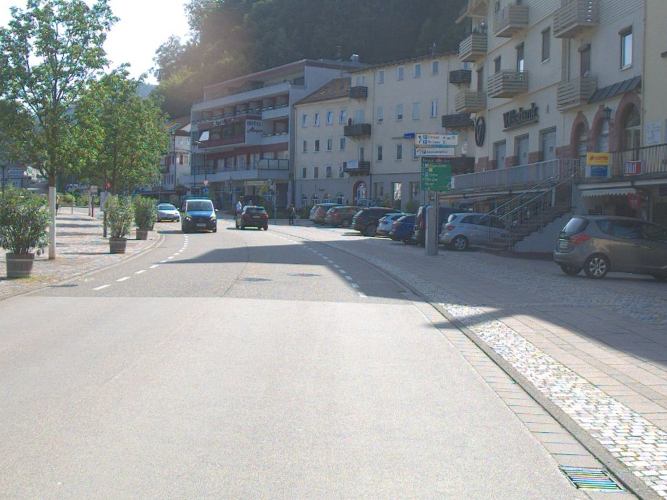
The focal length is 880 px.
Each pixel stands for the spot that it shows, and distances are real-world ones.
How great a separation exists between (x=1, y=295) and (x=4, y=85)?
10.0 metres

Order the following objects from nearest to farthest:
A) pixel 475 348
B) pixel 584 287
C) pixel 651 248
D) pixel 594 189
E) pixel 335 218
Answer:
pixel 475 348
pixel 584 287
pixel 651 248
pixel 594 189
pixel 335 218

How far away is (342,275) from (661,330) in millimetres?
10398

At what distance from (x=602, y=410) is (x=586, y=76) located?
109 ft

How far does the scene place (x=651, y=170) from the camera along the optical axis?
32.6 meters

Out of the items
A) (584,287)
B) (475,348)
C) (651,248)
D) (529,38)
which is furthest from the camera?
(529,38)

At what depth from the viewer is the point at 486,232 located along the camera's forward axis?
3668cm

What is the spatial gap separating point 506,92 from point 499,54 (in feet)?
14.8

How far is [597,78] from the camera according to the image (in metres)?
38.1

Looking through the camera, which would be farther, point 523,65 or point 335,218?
point 335,218

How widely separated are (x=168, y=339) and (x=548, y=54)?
36.2 m

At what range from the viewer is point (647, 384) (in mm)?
8517

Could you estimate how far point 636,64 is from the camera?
112 feet

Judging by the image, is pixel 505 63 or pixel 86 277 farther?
pixel 505 63

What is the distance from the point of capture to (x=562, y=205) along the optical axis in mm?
33545

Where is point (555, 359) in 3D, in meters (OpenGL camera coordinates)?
(2.53, -1.19, -10.06)

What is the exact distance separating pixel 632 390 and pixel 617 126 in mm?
29308

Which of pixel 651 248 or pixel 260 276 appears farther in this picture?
pixel 651 248

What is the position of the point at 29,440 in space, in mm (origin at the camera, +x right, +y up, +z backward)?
(-2034, -1216, -5939)

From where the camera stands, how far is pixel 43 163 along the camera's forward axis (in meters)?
25.8

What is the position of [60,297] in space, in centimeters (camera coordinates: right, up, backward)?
(-479, -80, -1550)

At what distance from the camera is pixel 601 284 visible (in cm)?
2001

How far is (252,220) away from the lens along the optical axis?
58246 millimetres
